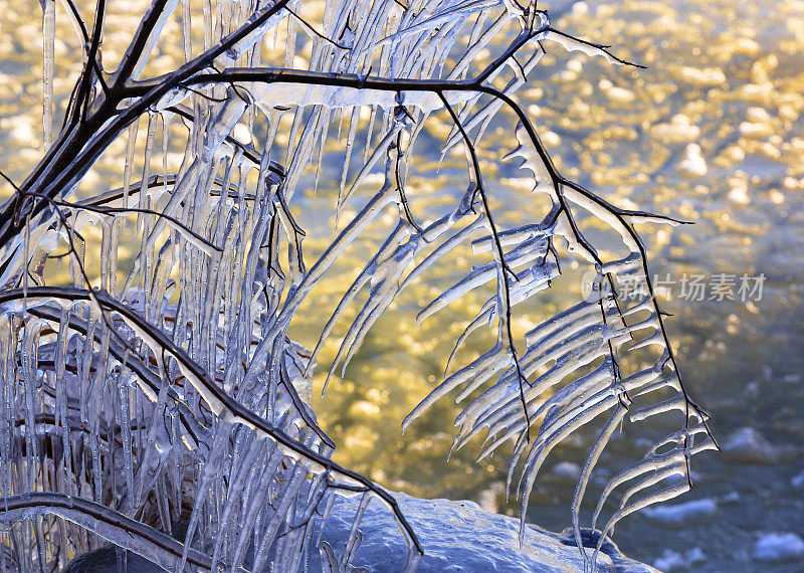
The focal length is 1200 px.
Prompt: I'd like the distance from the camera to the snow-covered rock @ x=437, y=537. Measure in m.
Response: 1.68 m.

